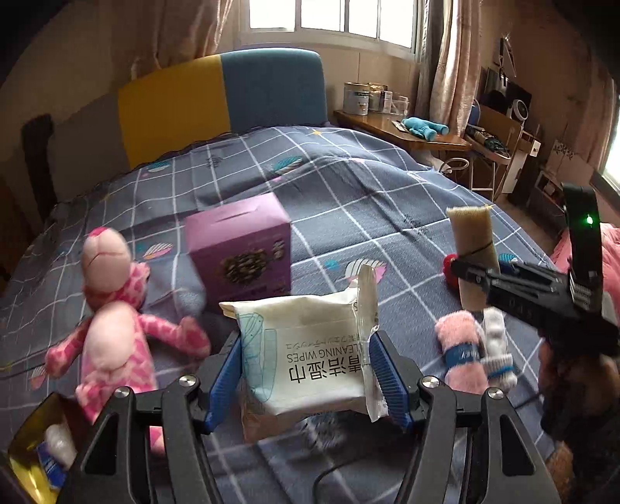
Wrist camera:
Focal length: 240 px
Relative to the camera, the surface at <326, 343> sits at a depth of 12 cm.
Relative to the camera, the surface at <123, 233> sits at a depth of 38 cm.
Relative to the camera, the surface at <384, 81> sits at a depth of 98 cm.
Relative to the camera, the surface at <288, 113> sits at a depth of 70 cm.
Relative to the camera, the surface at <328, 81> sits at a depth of 90 cm.
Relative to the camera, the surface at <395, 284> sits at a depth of 32 cm.
